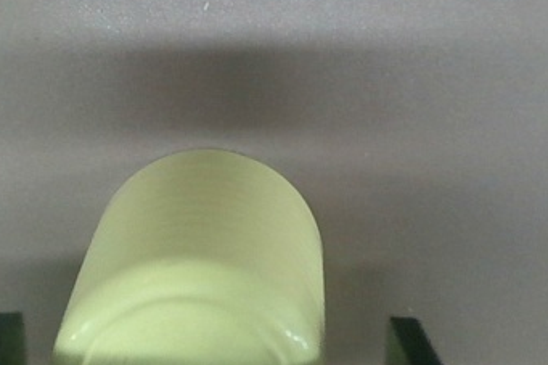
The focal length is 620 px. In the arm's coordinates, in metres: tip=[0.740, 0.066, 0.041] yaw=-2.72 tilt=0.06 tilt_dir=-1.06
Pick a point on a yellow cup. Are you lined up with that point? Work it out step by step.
Yellow cup: at (192, 323)
Spot straight below the gripper: (212, 333)
Gap right in the picture ~ -0.001 m
Gap up in the picture ~ 0.019 m
Picture right, in the arm's axes = (cos(yaw), sin(yaw)) = (cos(-2.72), sin(-2.72)) = (-0.912, -0.409)
Picture up, in the arm's axes = (-sin(yaw), cos(yaw)) = (0.409, -0.912)
Move = gap right * picture right + gap up * picture up = -0.001 * (-0.912, -0.409) + 0.019 * (0.409, -0.912) = (0.009, -0.017) m
New position = tip + move = (0.740, 0.066) + (0.009, -0.017) = (0.749, 0.049) m
Distance to move = sqrt(0.009**2 + (-0.017)**2) = 0.019 m
Lined up (within 0.02 m)? 0.019 < 0.02, so yes
